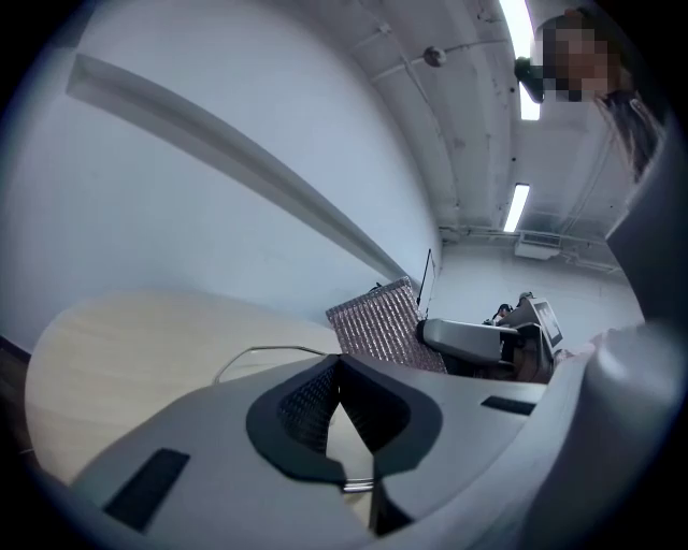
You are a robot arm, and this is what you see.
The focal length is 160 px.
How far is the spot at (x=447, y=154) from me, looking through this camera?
approx. 64.3 in
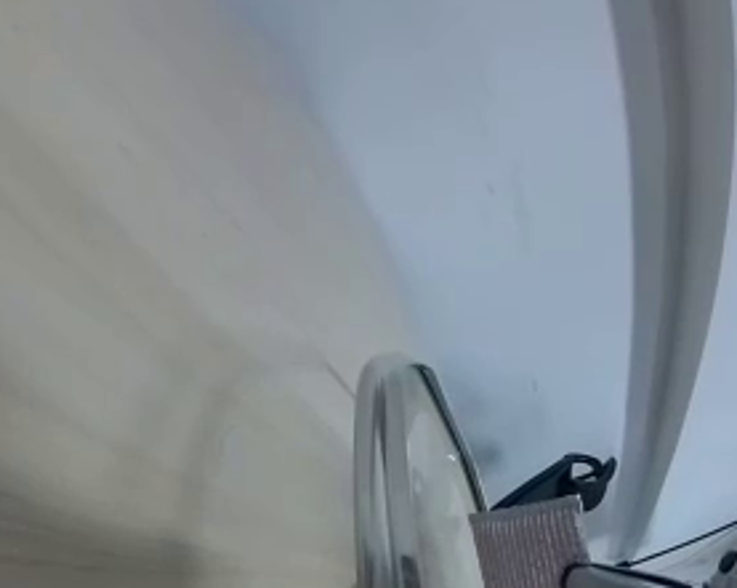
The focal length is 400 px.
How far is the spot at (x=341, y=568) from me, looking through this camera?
approx. 7.1 in
